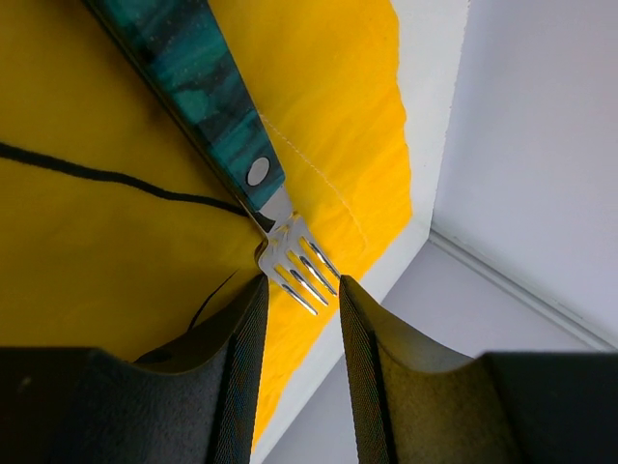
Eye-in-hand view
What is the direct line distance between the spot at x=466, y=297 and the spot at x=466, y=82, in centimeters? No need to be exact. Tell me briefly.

Straight line: 51 centimetres.

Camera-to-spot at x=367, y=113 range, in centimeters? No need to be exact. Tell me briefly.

Roughly 13 centimetres.

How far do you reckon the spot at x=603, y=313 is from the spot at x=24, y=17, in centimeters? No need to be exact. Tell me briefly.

63 centimetres

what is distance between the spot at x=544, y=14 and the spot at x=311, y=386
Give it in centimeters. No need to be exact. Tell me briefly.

I'd say 51 centimetres.

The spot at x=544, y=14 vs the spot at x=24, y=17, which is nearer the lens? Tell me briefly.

Pretty sure it's the spot at x=24, y=17.

